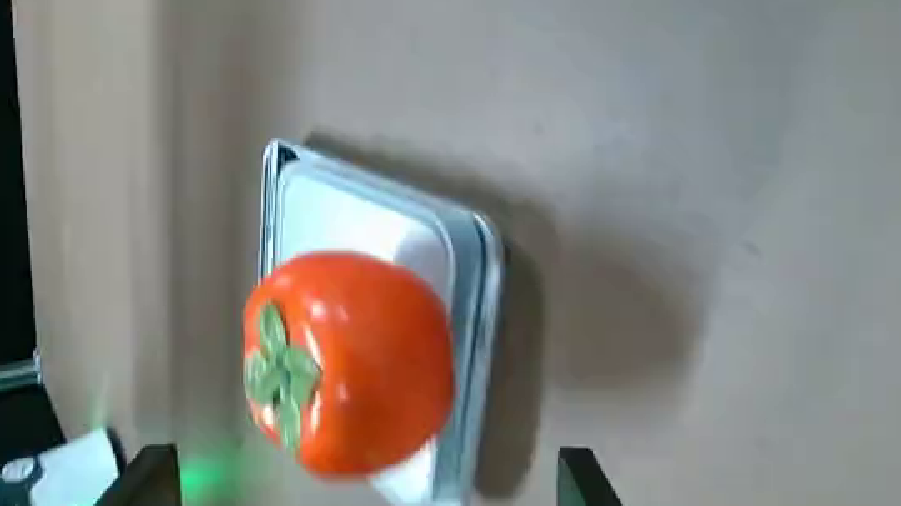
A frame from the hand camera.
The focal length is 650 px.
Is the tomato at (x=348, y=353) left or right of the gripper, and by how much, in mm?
Probably 11 mm left.

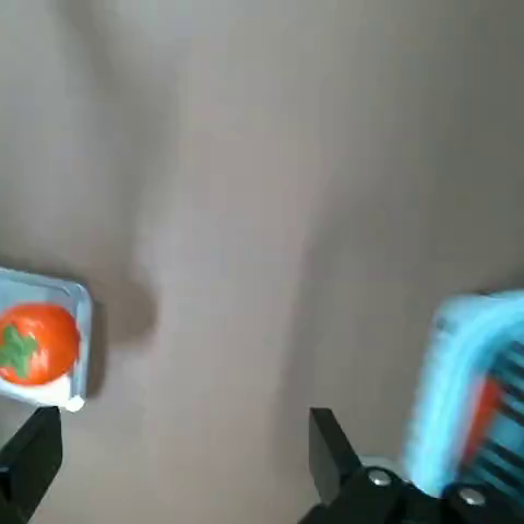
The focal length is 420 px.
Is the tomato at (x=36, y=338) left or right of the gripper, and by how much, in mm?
Probably 149 mm left.

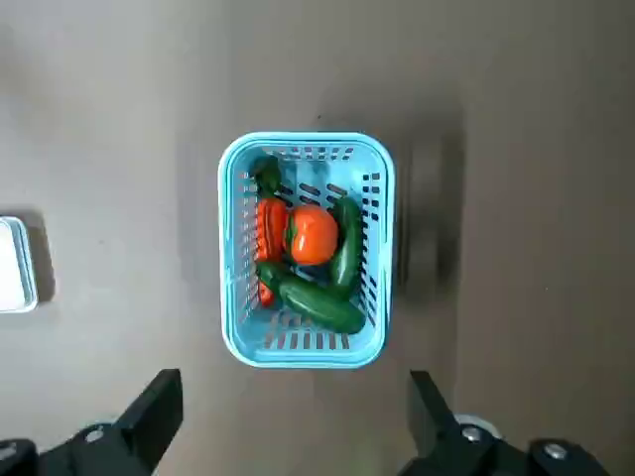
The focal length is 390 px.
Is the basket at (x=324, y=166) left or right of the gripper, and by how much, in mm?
Probably 16 mm right.

